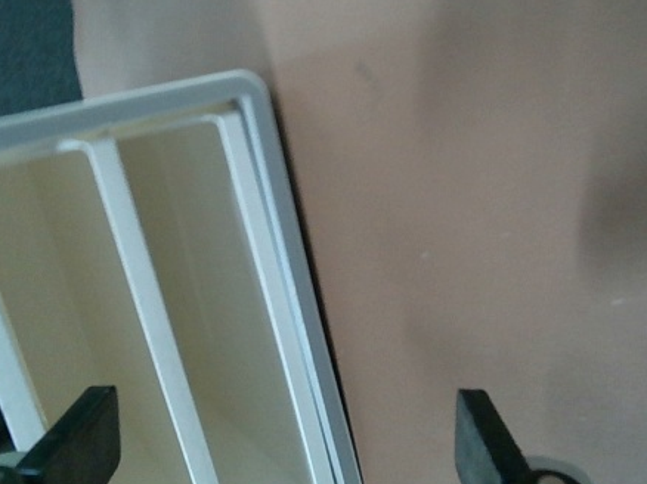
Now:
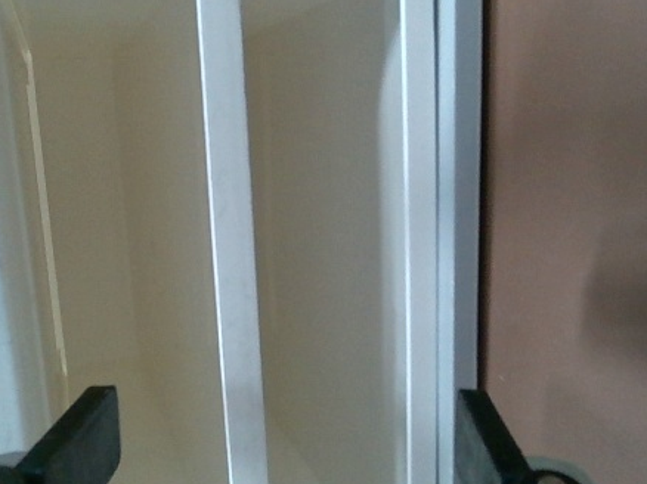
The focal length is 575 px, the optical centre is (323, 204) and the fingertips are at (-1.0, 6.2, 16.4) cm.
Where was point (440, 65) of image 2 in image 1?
[258, 168]
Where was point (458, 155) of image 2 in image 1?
[282, 222]
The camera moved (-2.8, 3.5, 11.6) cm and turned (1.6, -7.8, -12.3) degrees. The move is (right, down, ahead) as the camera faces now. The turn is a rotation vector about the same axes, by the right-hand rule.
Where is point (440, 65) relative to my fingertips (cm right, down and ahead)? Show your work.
Same point in image 1: (258, 168)
Lens distortion: small
Without the rotation = (258, 168) rotated by (-1.6, 7.8, 12.3) degrees = (343, 180)
Disparity in y = 180 - 65 = 115 px
Pixels from centre = 180 - 204 = -24 px
Depth = (focal length · move down - pixels from centre · move ahead) / disparity = (575 · 3.5 - (-24) · 11.6) / 115 = (2012.5 - (-278.4)) / 115 = 2290.9 / 115 = 19.9 cm
Right of the camera = (x - centre x) · depth / focal length = (440 - 323) · 19.9 / 575 = 4.0 cm
Down from the camera = (y - centre y) · depth / focal length = (65 - 204) · 19.9 / 575 = -4.8 cm
From the fingertips = (right, down, depth) - fingertips = (4.0, -4.8, 19.9) - (-1.0, 6.2, 16.4) = (5.0, -11.0, 3.5) cm
Between the fingers? no
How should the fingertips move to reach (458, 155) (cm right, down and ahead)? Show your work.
Same point in image 1: (282, 222)
Lens distortion: small
Without the rotation = (282, 222) rotated by (-1.6, 7.8, 12.3) degrees = (355, 237)
Disparity in x = 355 - 458 = -103 px
Pixels from centre = 355 - 323 = 32 px
Depth = (focal length · move right - pixels from centre · move ahead) / disparity = (575 · (-2.8) - 32 · 11.6) / (-103) = (-1610 - 371.2) / (-103) = -1981.2 / (-103) = 19.2 cm
Right of the camera = (x - centre x) · depth / focal length = (458 - 323) · 19.2 / 575 = 4.5 cm
Down from the camera = (y - centre y) · depth / focal length = (155 - 204) · 19.2 / 575 = -1.6 cm
From the fingertips = (right, down, depth) - fingertips = (4.5, -1.6, 19.2) - (-1.0, 6.2, 16.4) = (5.5, -7.8, 2.8) cm
Between the fingers? no
